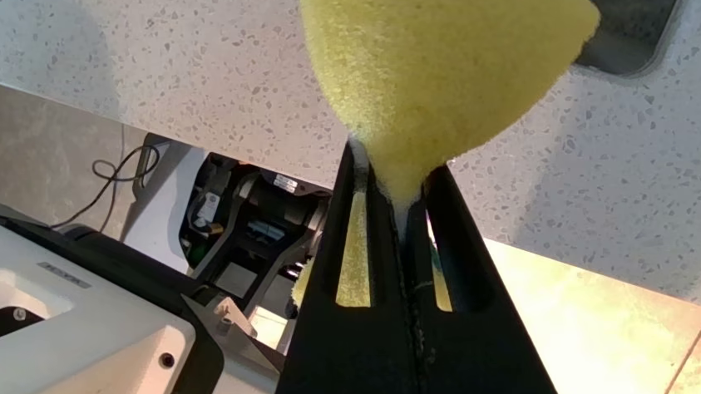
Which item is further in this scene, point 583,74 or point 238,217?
point 238,217

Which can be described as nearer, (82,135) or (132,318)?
(132,318)

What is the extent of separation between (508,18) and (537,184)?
0.201 m

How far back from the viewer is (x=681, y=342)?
3.984ft

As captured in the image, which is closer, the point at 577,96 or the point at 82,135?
the point at 577,96

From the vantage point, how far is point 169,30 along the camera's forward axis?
0.303m

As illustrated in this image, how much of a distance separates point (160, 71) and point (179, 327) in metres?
0.187

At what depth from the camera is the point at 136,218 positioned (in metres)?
1.106

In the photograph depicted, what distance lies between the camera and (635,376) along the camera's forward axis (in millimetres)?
1248

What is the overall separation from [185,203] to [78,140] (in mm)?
533

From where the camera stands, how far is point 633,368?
124.5 cm

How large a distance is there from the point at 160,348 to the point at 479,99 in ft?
1.123

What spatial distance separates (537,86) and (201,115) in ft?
0.793

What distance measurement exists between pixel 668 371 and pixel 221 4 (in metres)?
1.323

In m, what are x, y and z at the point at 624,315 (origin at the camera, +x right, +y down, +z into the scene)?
(0.609, 0.263, 1.218)

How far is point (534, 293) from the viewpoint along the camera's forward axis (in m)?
1.243

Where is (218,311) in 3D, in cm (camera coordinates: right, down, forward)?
(-12.3, 10.5, 49.9)

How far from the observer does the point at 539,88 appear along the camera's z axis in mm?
112

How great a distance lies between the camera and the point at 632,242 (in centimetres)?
29.3

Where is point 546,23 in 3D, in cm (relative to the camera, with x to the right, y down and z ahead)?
(4.1, -3.7, 11.2)

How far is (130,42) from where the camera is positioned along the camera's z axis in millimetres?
310

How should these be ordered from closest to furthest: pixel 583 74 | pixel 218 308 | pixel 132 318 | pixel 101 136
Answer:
pixel 583 74
pixel 132 318
pixel 218 308
pixel 101 136

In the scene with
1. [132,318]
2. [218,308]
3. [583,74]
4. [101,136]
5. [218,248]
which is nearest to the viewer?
[583,74]
